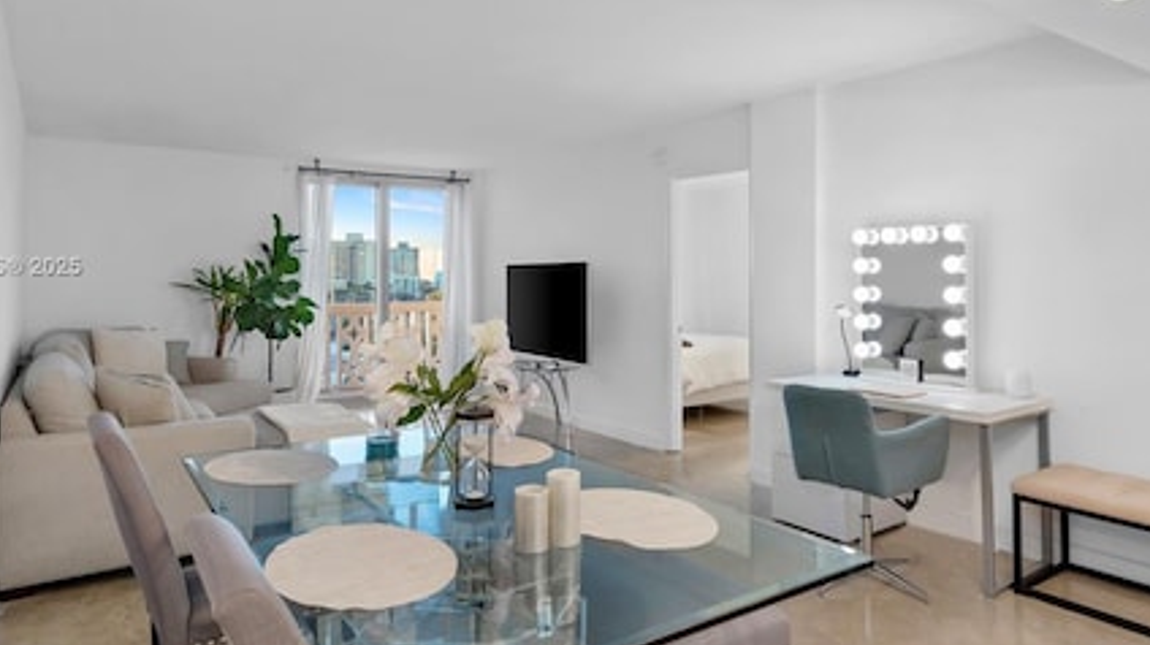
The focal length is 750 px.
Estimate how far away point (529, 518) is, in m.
1.610
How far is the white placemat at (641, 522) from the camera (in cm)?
180.1
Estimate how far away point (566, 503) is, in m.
1.638
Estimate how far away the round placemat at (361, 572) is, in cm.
151.6
